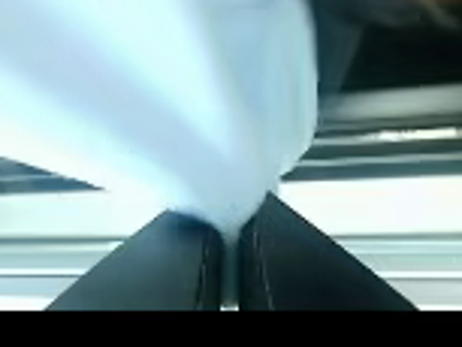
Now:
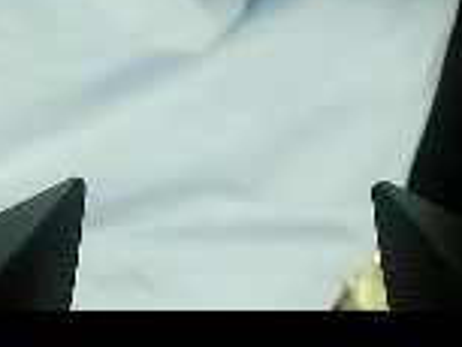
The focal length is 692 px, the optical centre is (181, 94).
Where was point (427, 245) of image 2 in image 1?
on the gripper
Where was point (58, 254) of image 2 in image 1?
on the gripper
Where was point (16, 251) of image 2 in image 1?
on the gripper
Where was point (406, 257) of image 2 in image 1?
on the gripper
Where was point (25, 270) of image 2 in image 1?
on the gripper
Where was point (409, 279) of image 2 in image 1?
on the gripper
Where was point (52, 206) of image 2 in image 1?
on the gripper
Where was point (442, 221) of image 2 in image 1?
on the gripper
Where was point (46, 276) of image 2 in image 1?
on the gripper
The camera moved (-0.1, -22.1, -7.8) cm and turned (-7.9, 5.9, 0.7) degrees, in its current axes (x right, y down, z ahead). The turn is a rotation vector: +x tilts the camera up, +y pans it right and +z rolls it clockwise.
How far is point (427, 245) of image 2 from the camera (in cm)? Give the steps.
Match in image 1: it moves with the camera, so can't triangulate
Depth by eye: about 13.8 cm
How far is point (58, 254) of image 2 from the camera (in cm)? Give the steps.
Match in image 1: it moves with the camera, so can't triangulate
Depth by eye: about 15.5 cm
